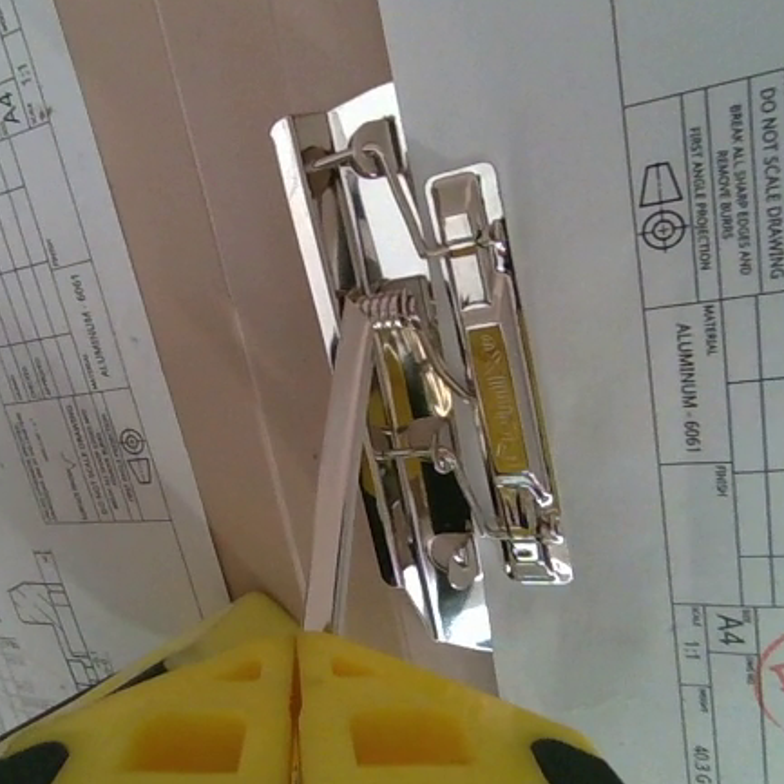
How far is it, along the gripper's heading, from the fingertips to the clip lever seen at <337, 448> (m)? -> Approximately 0.032 m.
